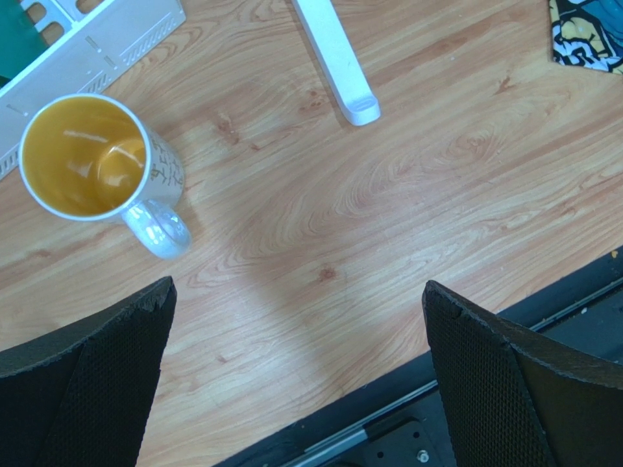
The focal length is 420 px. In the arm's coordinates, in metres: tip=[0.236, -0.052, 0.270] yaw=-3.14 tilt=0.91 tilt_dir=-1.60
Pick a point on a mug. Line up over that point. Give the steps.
Mug: pixel (89, 170)
Going straight down, the gripper lands at: (288, 265)
Offset right in the image ≈ -0.178 m
Offset up in the image ≈ 0.083 m
Image right, in the arm's axes = (cos(yaw), sin(yaw)) = (cos(-3.14), sin(-3.14)) = (-1.000, -0.002)
Image up, in the arm's axes = (-sin(yaw), cos(yaw)) = (0.002, -1.000)
Move = offset right × image right + offset up × image up = -0.178 × (-1.000, -0.002) + 0.083 × (0.002, -1.000) = (0.178, -0.083) m
Target = tip + move = (0.236, -0.052) + (0.178, -0.083) = (0.414, -0.135) m
Distance to move = √(0.178² + (-0.083)²) = 0.196 m
Lined up before the move (within 0.02 m)? 0.196 ≥ 0.02, so no
